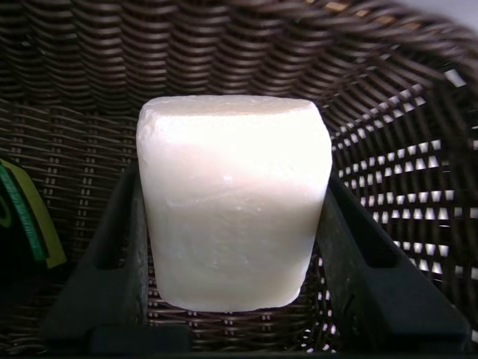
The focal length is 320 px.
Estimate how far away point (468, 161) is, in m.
0.136
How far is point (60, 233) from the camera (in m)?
0.178
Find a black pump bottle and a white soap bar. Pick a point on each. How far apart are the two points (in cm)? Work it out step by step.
Black pump bottle: pixel (0, 219), depth ≈ 11.7 cm
White soap bar: pixel (234, 199), depth ≈ 10.9 cm
Difference in the image plane ≈ 8.6 cm
Depth difference = 11.7 - 10.9 = 0.8 cm
Distance = √(difference in the image plane² + depth difference²) = √(8.6² + 0.8²) = 8.6 cm
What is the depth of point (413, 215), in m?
0.158
